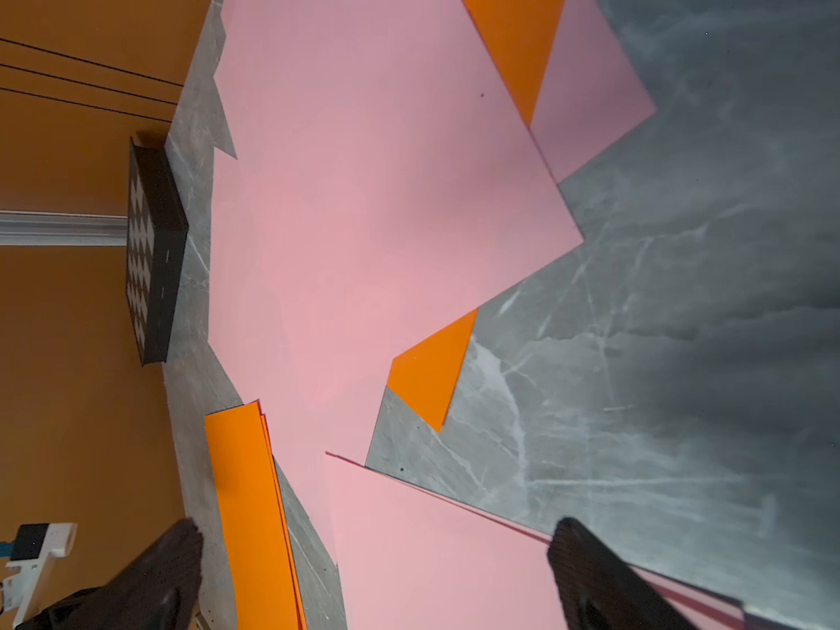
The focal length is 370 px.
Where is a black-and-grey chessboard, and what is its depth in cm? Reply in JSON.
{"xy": [155, 260], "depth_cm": 48.6}
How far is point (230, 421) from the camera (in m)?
0.424
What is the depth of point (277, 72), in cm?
26.2
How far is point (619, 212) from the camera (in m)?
0.113
